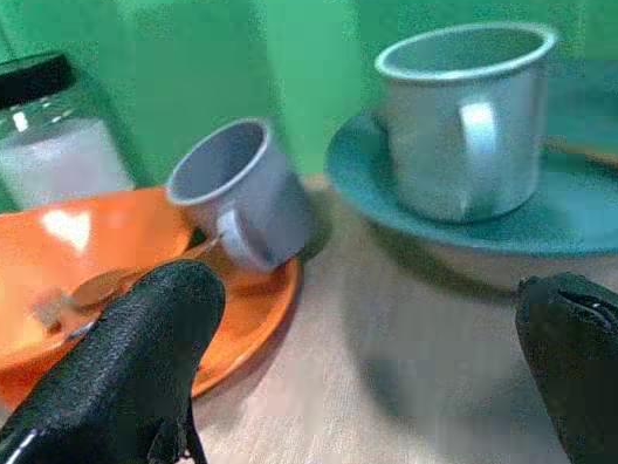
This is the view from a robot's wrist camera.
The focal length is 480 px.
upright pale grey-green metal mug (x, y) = (469, 118)
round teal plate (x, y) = (604, 205)
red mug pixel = Not in the image
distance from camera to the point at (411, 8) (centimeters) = 35.2
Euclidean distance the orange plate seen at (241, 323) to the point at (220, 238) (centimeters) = 5.4
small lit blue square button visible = No
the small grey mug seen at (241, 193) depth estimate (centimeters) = 27.5
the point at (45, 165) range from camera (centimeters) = 41.6
